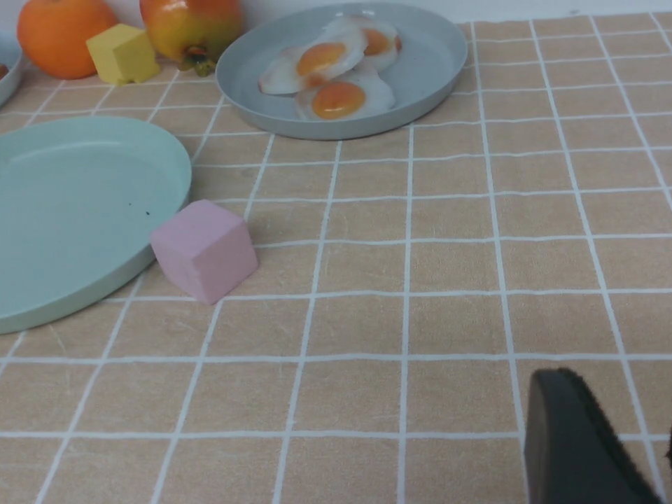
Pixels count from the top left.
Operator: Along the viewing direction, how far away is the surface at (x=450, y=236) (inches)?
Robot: 13.5 inches
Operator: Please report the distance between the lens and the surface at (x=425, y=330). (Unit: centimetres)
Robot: 29.7 centimetres
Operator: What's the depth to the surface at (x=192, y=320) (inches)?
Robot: 12.7 inches
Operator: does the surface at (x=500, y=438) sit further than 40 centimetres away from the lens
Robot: no
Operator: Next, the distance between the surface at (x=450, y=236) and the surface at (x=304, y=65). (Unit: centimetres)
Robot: 19.7 centimetres
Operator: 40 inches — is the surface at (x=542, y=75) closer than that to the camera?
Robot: yes
